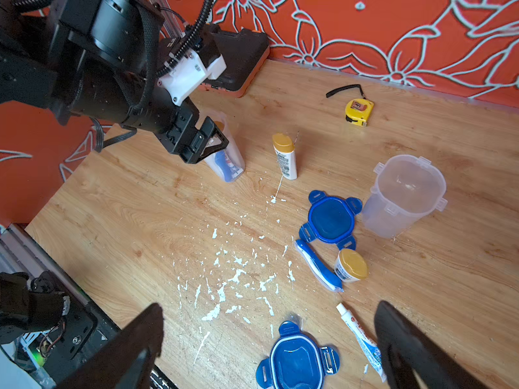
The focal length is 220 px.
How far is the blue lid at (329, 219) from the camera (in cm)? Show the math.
True span ≈ 8.6 cm
Endpoints: (308, 215), (354, 224)
Span in the image = √((354 − 308)² + (224 − 215)²) = 47 px
Depth = focal length × true span / span in the image = 220 × 8.6 / 47 = 40.3 cm
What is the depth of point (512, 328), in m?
0.312
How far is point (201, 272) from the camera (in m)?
0.431
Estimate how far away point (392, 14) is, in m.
0.456
